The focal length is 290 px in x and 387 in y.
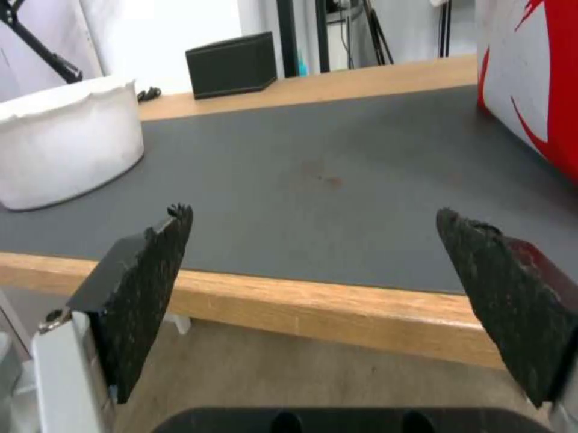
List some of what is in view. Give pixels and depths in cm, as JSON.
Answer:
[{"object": "table", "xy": [336, 314], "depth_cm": 19.9}]

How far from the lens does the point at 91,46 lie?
954mm

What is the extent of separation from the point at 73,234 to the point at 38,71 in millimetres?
1049

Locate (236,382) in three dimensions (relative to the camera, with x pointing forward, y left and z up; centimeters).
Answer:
(107.5, 20.0, -45.8)

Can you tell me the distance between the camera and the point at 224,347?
119.5 centimetres

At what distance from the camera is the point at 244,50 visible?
2.337 feet

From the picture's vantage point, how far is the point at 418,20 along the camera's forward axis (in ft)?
8.376

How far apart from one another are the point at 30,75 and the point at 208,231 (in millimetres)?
1207

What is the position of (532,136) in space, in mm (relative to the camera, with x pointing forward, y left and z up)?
(256, -212, 53)

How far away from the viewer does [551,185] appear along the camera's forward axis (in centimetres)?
24.9

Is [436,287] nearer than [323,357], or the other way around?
[436,287]

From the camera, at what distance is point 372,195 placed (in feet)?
0.941

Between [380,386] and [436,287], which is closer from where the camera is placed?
[436,287]

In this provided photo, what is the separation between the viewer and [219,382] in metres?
1.087

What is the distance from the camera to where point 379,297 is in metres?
0.197

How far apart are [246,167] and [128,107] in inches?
7.49

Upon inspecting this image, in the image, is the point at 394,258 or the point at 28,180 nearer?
the point at 394,258

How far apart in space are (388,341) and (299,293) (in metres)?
0.064
